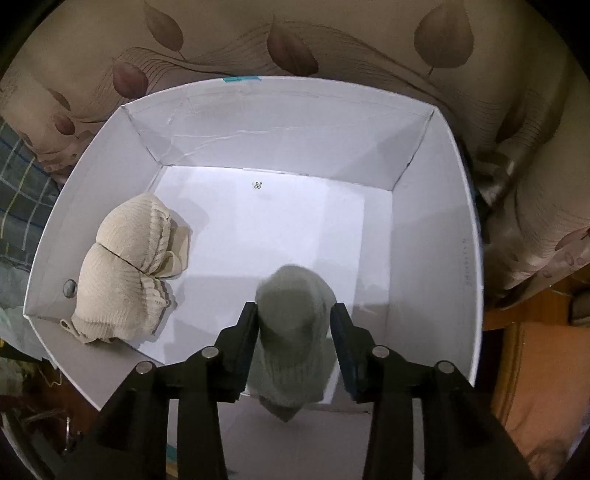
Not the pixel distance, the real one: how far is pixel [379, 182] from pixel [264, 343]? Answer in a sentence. Between pixel [379, 182] and pixel [264, 343], the distance is 178 millimetres.
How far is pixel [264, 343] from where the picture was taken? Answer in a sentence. From the viewpoint of this photo, pixel [264, 343] is 125 millimetres away.
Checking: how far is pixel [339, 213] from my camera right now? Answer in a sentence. The image puts pixel [339, 213] at a depth of 208 millimetres.
